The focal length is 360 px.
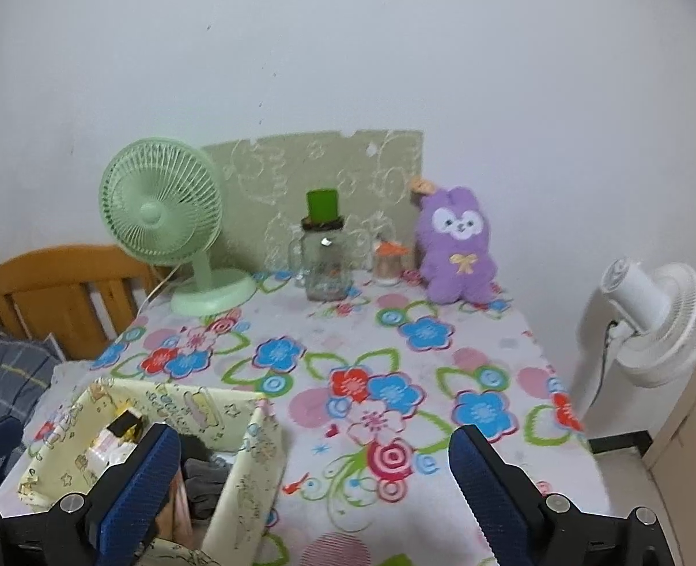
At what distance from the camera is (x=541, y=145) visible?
0.604 meters

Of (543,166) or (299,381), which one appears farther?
(543,166)

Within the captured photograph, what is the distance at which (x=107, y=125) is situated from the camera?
609 millimetres

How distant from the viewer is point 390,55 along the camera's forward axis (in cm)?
55.7

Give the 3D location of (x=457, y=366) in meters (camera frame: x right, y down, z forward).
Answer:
(0.146, 0.106, 0.446)

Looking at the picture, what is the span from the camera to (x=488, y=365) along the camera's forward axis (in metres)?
0.445

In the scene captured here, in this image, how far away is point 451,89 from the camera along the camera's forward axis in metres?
0.577

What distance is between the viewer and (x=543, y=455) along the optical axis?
30.3 centimetres

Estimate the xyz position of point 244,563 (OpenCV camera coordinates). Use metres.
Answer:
(-0.071, 0.202, 0.190)

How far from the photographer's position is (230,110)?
24.04 inches

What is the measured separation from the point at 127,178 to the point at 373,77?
456 mm

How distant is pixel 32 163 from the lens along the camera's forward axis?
629mm

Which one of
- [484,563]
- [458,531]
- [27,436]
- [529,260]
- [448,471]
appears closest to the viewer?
[484,563]

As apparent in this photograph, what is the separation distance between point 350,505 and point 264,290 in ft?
1.532

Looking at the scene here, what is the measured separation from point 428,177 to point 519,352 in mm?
366

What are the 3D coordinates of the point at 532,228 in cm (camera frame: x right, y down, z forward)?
(39.2, -12.5, 67.8)

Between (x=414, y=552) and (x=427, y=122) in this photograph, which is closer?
(x=414, y=552)

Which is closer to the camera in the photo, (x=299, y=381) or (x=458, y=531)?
(x=458, y=531)

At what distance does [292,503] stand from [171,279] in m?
0.634

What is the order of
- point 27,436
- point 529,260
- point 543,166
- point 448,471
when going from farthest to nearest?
point 529,260 → point 543,166 → point 27,436 → point 448,471

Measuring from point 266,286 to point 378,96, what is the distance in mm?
427

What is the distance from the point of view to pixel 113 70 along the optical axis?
0.551 metres

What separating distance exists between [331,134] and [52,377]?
2.864 feet
